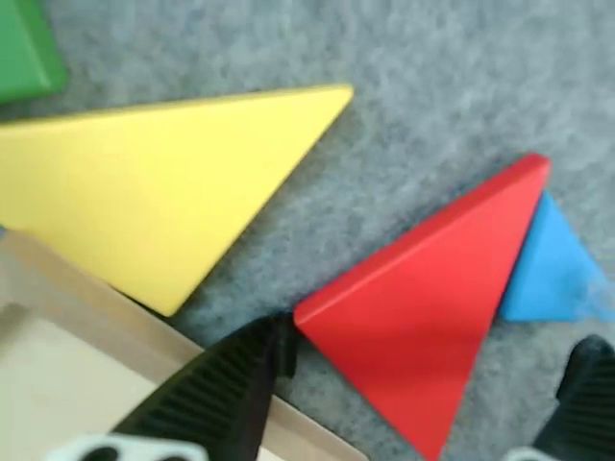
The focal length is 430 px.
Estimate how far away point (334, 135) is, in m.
0.09
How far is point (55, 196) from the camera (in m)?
0.09
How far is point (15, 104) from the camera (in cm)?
9.0
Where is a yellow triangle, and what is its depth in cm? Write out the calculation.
Pixel: (141, 194)
Opposite edges: (170, 104), (191, 290)
Size in the image = sqrt((191 - 170)^2 + (290 - 104)^2) = 187 px
Physical size ≈ 4.1 cm
Distance = focal length * physical size / size in the image = 430 * 4.1 / 187 = 9.4 cm
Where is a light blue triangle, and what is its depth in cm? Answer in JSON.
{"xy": [555, 283], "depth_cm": 9.9}
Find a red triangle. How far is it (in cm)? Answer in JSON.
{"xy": [402, 324], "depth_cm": 10.3}
